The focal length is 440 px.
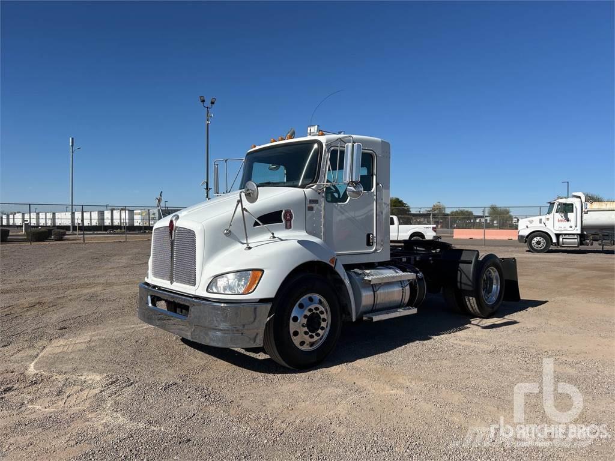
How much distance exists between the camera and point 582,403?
12.4ft

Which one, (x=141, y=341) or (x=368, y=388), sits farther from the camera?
(x=141, y=341)

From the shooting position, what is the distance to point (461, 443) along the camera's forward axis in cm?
314

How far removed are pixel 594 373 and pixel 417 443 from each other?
252 centimetres

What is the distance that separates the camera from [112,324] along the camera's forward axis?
21.6 feet

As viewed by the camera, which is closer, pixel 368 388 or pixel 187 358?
pixel 368 388

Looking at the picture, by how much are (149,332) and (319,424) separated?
11.5ft

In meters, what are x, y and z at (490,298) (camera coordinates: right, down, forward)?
(3.12, 1.16, 7.47)

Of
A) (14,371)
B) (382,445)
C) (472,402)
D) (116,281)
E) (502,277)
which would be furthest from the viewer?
(116,281)

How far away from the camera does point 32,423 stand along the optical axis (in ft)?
11.3

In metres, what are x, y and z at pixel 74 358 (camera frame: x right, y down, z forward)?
(-2.65, 1.46, 5.01)

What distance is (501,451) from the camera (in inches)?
120

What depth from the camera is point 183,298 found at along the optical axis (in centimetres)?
454

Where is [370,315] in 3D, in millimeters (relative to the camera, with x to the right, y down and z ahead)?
(762, 1022, 5293)

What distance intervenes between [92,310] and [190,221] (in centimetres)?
405

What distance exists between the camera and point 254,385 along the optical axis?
426 cm

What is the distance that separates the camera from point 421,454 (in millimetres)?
3014

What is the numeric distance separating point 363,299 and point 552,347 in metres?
2.43

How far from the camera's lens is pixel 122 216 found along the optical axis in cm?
3231

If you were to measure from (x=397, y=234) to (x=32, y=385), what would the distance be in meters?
18.6

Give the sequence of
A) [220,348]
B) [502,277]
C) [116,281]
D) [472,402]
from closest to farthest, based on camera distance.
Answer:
[472,402] < [220,348] < [502,277] < [116,281]

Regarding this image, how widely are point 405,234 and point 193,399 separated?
20022 millimetres

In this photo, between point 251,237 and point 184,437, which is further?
point 251,237
